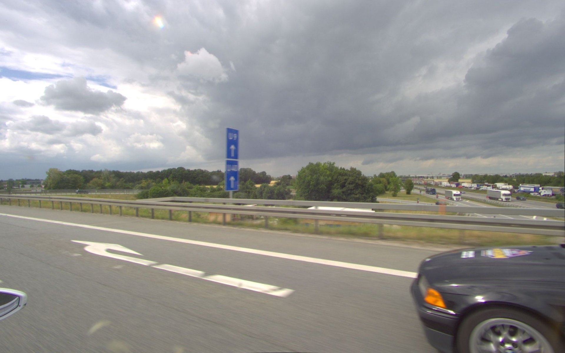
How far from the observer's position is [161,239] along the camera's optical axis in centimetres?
774

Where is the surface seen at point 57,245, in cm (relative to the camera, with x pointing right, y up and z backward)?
(-552, -150, -709)

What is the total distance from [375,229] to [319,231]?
180cm

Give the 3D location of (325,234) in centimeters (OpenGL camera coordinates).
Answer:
(132, -156, -899)

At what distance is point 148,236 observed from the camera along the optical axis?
8.26m

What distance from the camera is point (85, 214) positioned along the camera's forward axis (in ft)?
47.2

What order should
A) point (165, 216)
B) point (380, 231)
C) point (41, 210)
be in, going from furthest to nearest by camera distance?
1. point (41, 210)
2. point (165, 216)
3. point (380, 231)

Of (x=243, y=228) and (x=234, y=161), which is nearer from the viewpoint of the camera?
(x=243, y=228)

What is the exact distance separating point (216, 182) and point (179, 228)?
275 cm

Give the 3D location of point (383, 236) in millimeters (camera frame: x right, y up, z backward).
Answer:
(2951, -1545, -8437)

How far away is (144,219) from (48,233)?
3891 millimetres

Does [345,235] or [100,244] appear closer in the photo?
[100,244]

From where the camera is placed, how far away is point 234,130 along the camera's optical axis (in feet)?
40.0

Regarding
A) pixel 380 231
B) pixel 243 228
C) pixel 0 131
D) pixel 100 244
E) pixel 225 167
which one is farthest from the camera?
pixel 0 131

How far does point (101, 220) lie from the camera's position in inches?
469

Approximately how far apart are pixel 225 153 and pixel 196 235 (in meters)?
4.11

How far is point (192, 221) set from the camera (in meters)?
12.5

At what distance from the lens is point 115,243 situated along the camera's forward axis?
7.27 metres

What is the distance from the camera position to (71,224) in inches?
423

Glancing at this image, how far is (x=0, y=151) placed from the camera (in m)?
32.5

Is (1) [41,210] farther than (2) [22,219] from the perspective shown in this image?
Yes

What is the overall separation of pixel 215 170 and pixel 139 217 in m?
4.72

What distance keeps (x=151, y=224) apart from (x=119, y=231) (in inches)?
64.5
